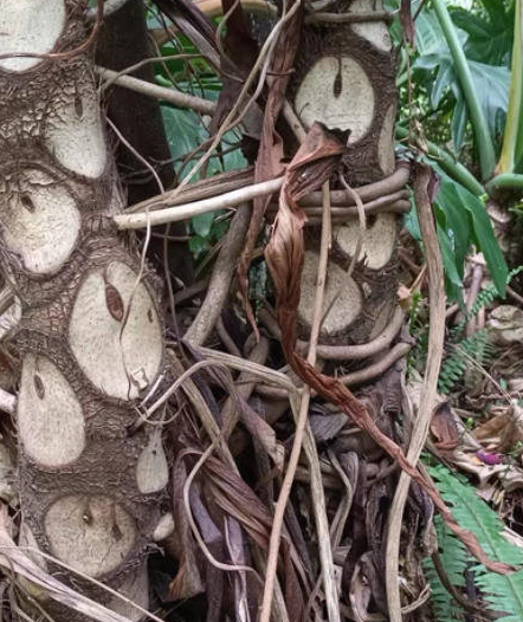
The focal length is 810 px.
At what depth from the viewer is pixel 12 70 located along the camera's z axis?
0.44 m

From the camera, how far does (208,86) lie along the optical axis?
91 cm

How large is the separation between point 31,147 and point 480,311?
3.22 ft

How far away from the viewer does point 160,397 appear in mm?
497

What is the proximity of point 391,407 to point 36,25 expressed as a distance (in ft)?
1.12

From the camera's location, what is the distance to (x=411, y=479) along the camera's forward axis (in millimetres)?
576

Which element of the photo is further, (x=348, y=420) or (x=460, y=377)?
(x=460, y=377)

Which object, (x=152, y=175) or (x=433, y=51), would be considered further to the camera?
(x=433, y=51)

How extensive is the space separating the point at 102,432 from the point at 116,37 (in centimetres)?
29

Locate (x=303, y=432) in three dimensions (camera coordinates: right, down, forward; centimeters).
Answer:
(3, 8, 51)

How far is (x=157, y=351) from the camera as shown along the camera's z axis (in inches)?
20.0

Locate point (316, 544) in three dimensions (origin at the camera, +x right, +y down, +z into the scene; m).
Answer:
(0.04, 0.16, 0.56)

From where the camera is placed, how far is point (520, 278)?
147 cm

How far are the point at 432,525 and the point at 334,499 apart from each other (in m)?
0.12

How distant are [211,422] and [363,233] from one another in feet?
0.54

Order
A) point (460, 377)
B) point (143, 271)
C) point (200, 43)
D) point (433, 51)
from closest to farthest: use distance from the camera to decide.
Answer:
point (143, 271) < point (200, 43) < point (460, 377) < point (433, 51)

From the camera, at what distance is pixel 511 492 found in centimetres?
99

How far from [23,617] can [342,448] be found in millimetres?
238

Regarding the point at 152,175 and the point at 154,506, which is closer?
the point at 154,506

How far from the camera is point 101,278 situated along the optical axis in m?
0.48

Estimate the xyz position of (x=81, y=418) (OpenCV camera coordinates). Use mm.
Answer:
(-107, 64, 480)

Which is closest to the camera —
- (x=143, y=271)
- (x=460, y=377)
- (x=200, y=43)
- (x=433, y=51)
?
(x=143, y=271)

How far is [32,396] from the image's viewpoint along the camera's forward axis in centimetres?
49
